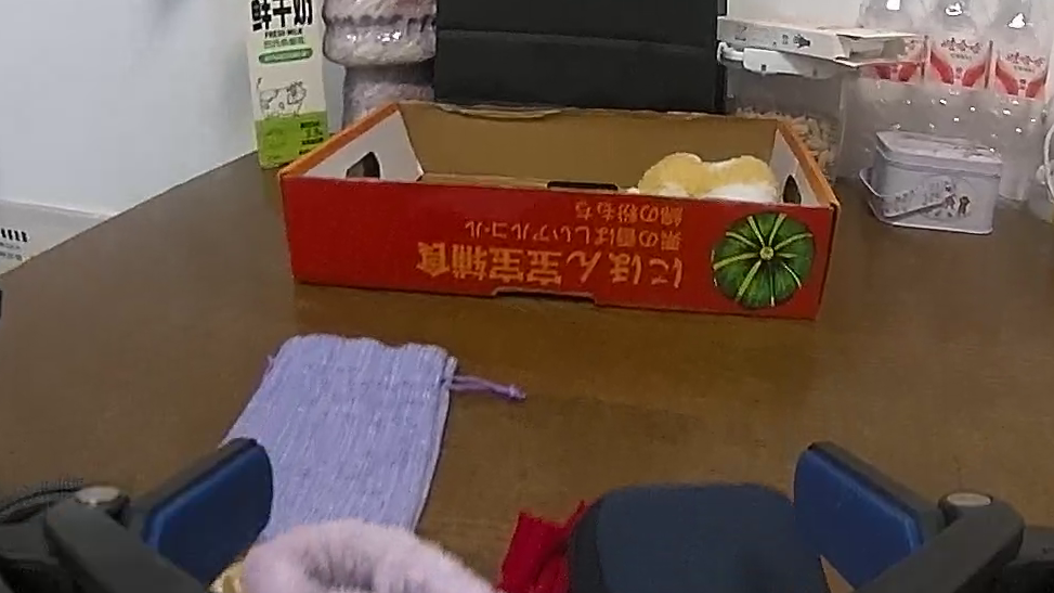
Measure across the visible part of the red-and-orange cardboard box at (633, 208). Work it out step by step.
Real size ≈ 31.9 cm
Edges: (282, 187), (835, 221)
Size in the image = √((835 − 282)² + (221 − 187)²) = 554 px
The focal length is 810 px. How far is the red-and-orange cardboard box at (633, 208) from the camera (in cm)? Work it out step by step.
Distance from the camera = focal length × real size ÷ size in the image = 810 × 31.9 ÷ 554 = 46.6 cm
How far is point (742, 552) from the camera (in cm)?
20.2
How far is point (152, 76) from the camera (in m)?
0.96
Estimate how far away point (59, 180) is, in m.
1.09
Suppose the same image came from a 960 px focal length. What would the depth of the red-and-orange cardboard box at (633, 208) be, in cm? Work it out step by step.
Distance from the camera = focal length × real size ÷ size in the image = 960 × 31.9 ÷ 554 = 55.3 cm
